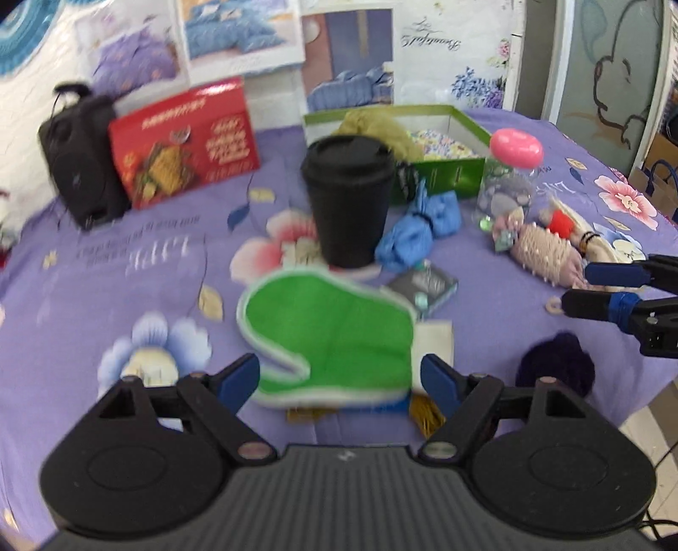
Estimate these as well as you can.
In this photo, of the spot at pixel (x=392, y=427) and the spot at pixel (x=445, y=295), the one closer to the camera is the spot at pixel (x=392, y=427).
distance from the spot at pixel (x=392, y=427) to the spot at pixel (x=445, y=295) is roughly 0.126 metres
Measured from the camera, the spot at pixel (x=294, y=333) is 0.255 metres away.
From the look of it, the spot at pixel (x=331, y=349) is 0.243 metres from the camera.
In this image, the depth of the spot at pixel (x=437, y=352) is roughly 0.241 metres.
The spot at pixel (x=331, y=349) and the spot at pixel (x=437, y=352) sit about 0.084 metres from each other.
